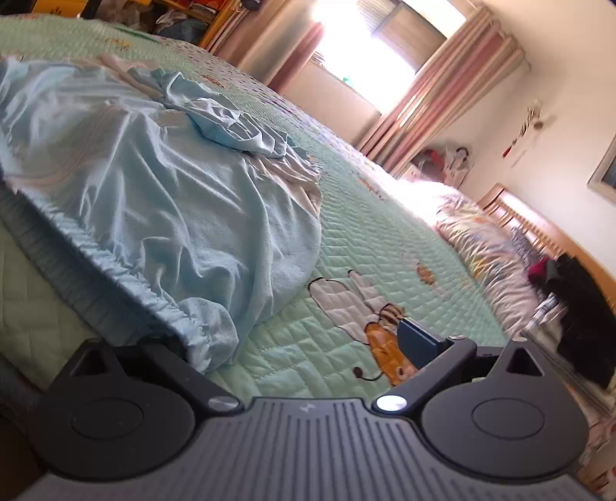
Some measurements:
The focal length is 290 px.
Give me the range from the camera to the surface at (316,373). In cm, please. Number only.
16.2
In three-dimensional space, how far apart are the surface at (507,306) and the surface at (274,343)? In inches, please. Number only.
31.3
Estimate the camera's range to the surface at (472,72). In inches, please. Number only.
76.5
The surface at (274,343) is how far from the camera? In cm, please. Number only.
16.2
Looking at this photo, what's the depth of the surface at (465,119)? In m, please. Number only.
2.268
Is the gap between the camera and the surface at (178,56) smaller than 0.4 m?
nope
